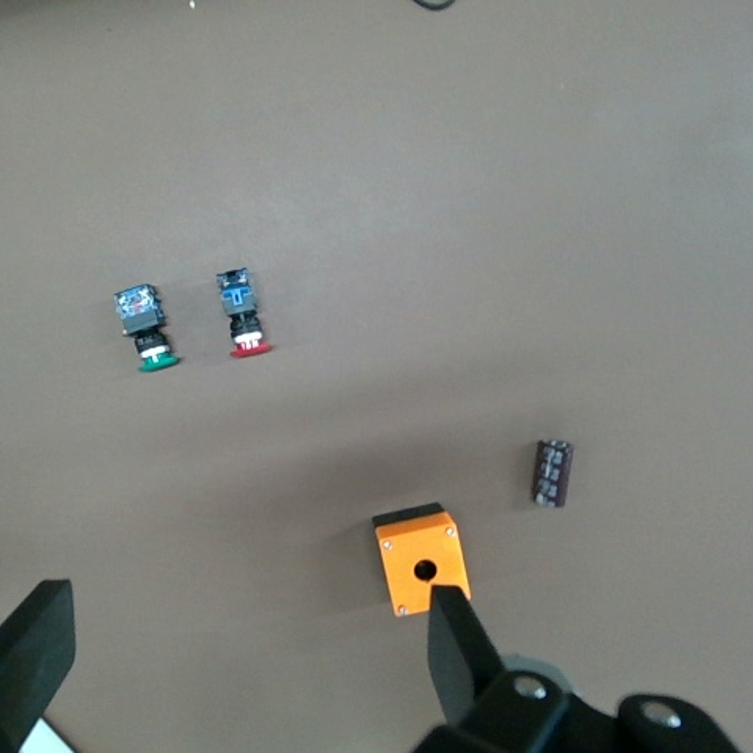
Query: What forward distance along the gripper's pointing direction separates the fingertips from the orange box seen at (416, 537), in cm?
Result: The orange box seen at (416, 537): 38.1 centimeters.
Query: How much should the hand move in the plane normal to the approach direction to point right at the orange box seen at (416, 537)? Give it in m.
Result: The gripper should go 0.124 meters to the right and 0.131 meters down.
